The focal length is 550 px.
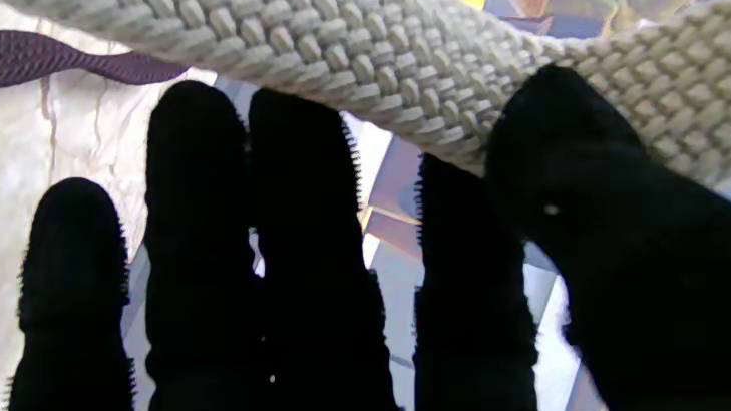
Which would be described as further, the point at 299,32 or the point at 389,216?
the point at 389,216

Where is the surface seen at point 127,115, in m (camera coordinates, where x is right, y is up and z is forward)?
(-0.133, 0.050, 0.296)

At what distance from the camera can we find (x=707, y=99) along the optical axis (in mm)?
83

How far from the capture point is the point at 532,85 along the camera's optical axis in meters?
0.09

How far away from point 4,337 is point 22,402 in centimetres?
21.0

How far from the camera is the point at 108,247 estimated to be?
0.10 m

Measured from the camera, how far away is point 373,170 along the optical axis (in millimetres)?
359

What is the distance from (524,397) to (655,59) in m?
0.06

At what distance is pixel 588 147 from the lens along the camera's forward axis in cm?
7.7

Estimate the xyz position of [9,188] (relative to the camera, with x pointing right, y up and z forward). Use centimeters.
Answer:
(-15.3, 0.7, 22.3)

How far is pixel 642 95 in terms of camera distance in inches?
3.50

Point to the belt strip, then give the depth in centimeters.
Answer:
[281,9], 7.3 centimeters

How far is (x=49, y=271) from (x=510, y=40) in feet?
0.29

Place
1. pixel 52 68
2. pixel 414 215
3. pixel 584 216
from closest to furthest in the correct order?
pixel 584 216, pixel 52 68, pixel 414 215

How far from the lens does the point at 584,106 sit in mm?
83

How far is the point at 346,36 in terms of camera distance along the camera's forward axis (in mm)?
79

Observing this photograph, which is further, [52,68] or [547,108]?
[52,68]

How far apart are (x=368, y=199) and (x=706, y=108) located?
0.903 ft
